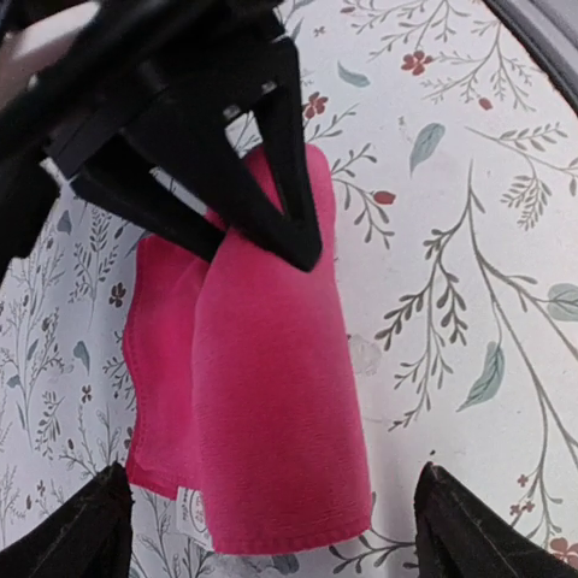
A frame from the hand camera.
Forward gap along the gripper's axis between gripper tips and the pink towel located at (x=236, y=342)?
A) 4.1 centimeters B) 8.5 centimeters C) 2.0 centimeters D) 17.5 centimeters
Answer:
A
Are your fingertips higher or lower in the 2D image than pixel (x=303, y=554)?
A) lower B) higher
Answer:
B
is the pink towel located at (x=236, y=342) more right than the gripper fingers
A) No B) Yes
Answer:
A
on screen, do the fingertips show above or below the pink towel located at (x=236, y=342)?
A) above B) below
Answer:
B
